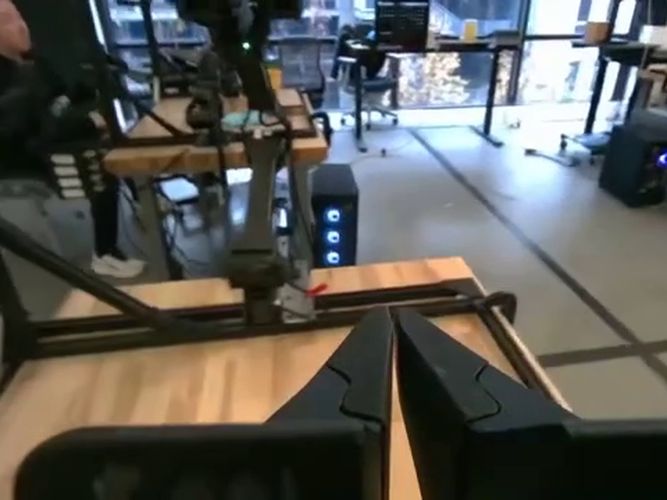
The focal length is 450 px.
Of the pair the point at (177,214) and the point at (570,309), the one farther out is the point at (177,214).
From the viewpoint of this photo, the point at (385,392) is 0.2 ft away.
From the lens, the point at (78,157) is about 5.4 ft away.
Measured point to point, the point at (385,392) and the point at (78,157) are 6.1 ft apart.
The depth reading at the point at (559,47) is 14.7 ft.
